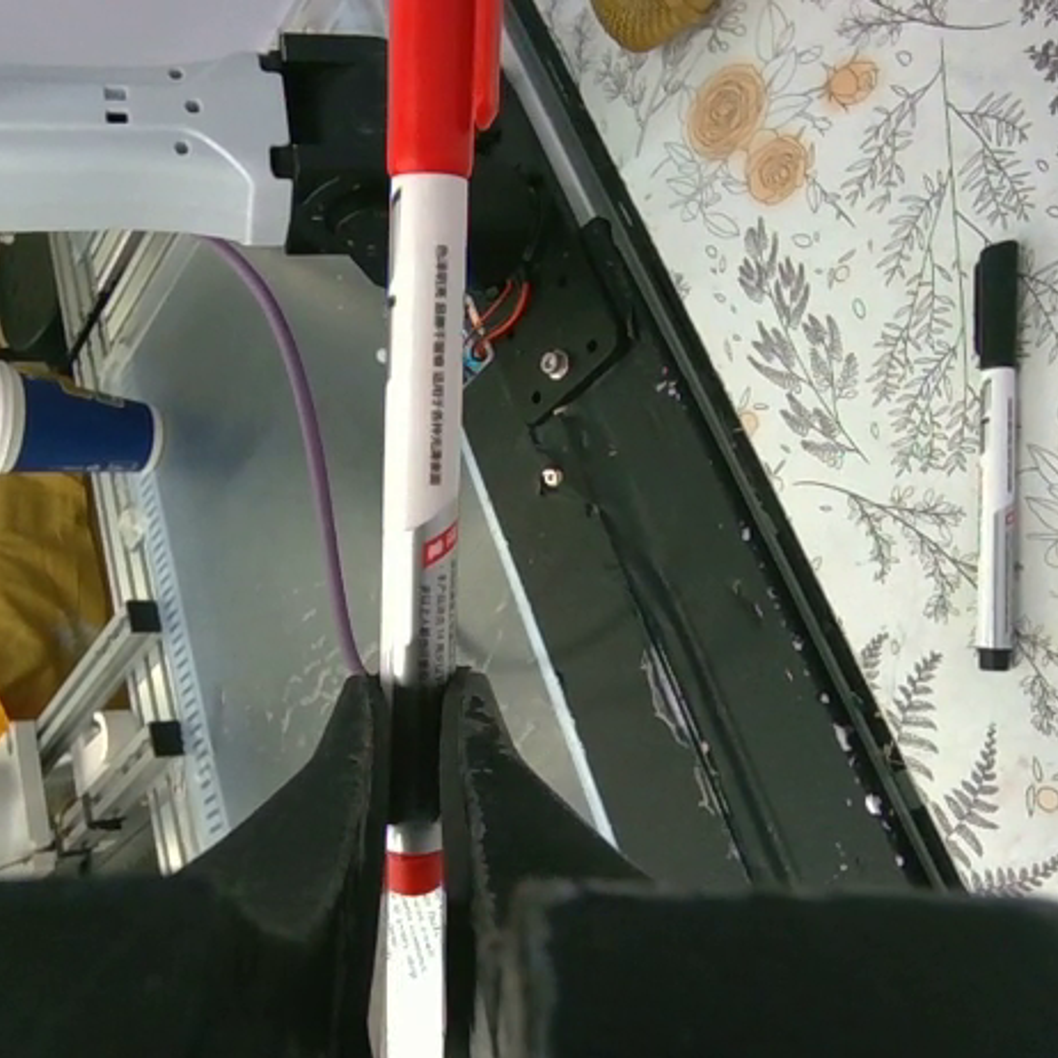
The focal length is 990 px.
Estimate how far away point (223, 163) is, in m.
0.389
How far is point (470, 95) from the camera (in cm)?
11.6
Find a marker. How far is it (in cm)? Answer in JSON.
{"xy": [992, 321], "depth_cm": 32.7}
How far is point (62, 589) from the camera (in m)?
1.319
